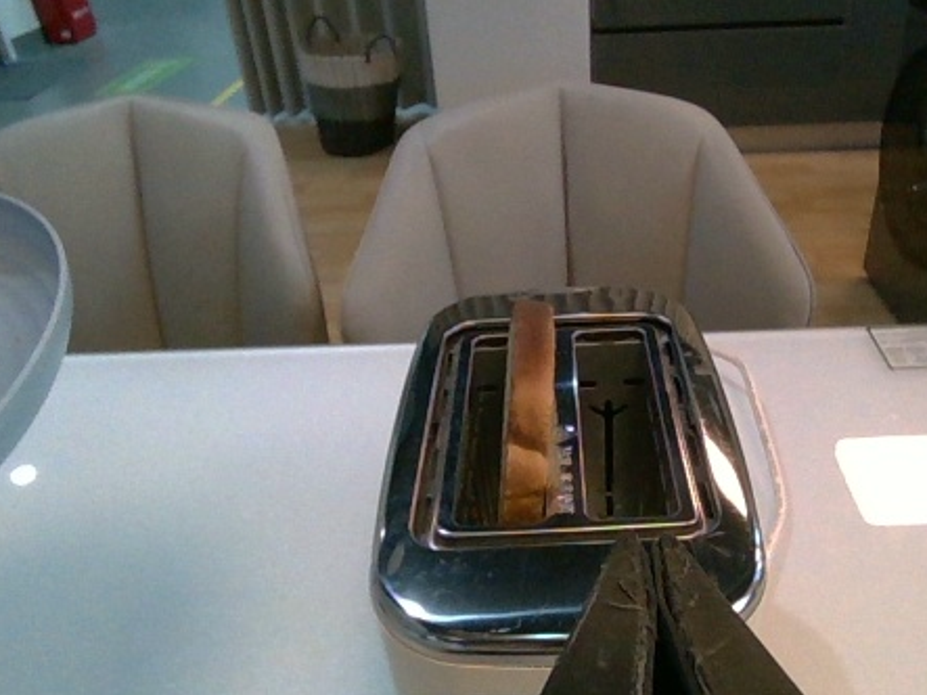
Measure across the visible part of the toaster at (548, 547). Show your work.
Real size ≈ 15.2 cm
Edge pixels: (371, 588), (754, 500)
Size in the image = sqrt((754 - 371)^2 + (588 - 500)^2) = 393 px
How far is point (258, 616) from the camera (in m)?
0.530
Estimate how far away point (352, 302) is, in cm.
84.3
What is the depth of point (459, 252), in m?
0.908
